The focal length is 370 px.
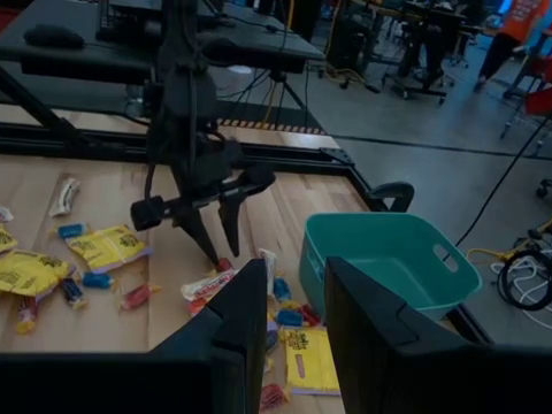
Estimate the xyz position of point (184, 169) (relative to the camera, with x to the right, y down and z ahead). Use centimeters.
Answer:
(-10.6, -4.3, 42.8)

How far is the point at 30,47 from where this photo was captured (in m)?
0.771

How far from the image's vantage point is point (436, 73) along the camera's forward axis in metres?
4.569

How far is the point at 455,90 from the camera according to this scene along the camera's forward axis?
5.225m

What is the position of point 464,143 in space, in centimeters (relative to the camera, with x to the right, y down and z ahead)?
(178.8, -60.9, 369.2)

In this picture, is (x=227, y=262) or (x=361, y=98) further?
(x=361, y=98)

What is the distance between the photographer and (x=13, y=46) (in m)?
0.752

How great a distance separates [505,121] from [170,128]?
516.4 centimetres

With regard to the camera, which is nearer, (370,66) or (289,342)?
(289,342)

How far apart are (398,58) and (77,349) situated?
5434 mm

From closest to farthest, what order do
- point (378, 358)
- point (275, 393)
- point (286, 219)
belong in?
1. point (378, 358)
2. point (275, 393)
3. point (286, 219)

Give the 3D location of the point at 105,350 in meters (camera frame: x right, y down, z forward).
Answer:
(-0.168, 0.140, 0.354)

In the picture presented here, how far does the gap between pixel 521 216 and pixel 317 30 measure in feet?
10.209

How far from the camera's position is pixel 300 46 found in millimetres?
1006

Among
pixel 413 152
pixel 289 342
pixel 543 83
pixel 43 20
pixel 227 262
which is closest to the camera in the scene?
pixel 289 342

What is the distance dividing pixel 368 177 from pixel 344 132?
70.1 cm

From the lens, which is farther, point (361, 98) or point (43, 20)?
point (361, 98)

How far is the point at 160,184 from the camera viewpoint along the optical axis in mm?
599

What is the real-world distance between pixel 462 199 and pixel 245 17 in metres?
2.205

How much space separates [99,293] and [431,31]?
4902mm

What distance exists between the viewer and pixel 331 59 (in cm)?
468.5

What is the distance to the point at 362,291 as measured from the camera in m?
0.083

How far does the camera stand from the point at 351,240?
21.29 inches
